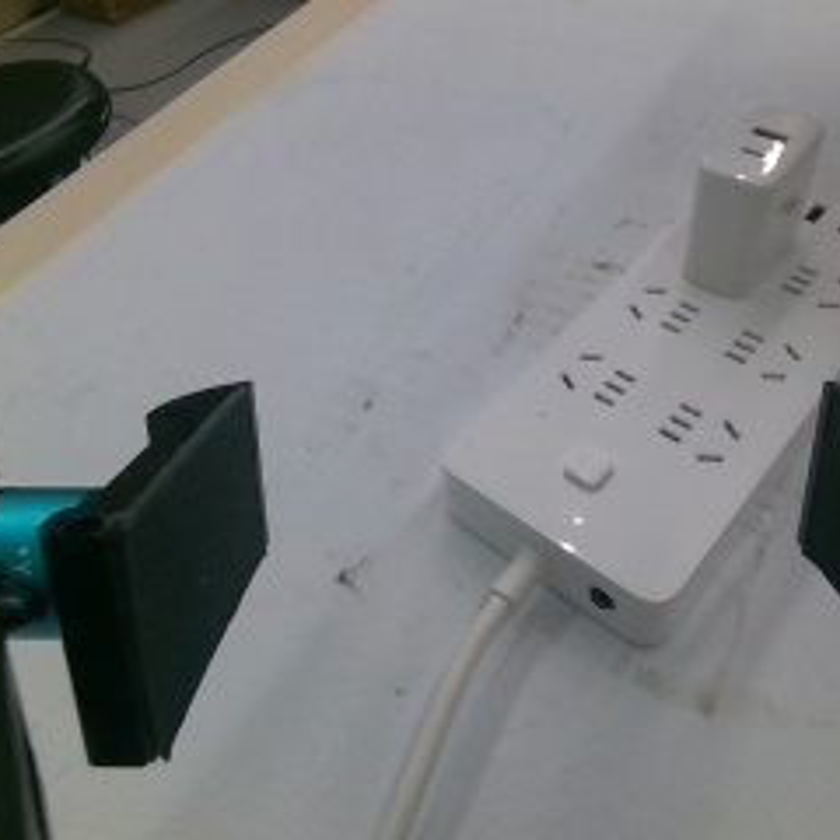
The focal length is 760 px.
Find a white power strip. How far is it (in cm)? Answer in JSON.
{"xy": [610, 467], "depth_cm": 23.5}
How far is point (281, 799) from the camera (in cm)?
21.2
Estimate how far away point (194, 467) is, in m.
0.084
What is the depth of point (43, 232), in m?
0.422
